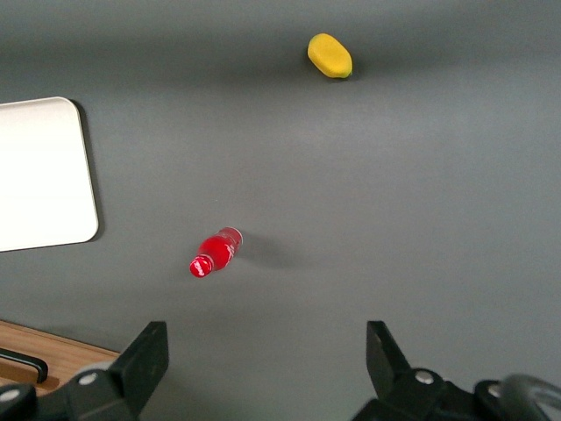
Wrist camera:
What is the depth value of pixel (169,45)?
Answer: 591 mm
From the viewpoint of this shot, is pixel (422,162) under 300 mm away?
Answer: No
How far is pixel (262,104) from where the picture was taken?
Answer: 597 mm
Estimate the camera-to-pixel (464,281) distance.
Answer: 629 mm
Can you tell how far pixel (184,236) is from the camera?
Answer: 634 mm
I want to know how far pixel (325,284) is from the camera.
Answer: 635 mm
